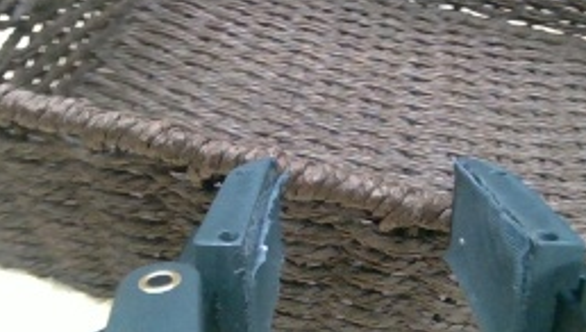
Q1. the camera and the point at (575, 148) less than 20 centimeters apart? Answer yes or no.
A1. no

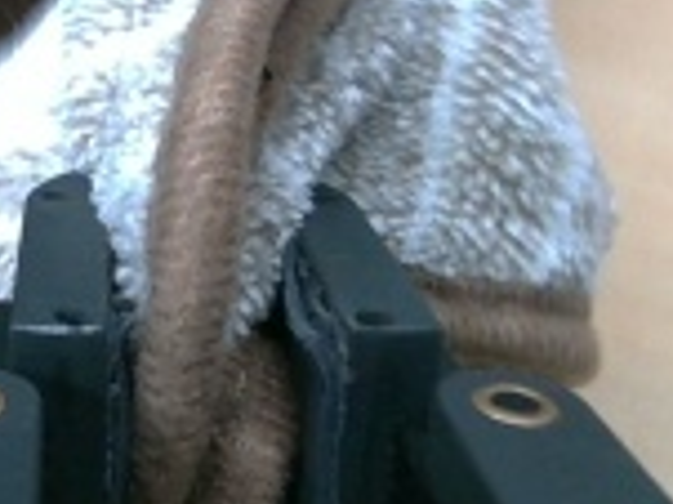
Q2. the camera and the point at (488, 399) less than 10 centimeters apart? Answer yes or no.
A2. yes

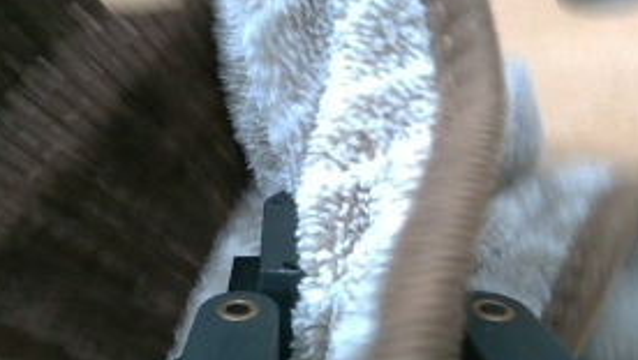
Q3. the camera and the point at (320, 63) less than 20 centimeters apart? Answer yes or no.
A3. yes

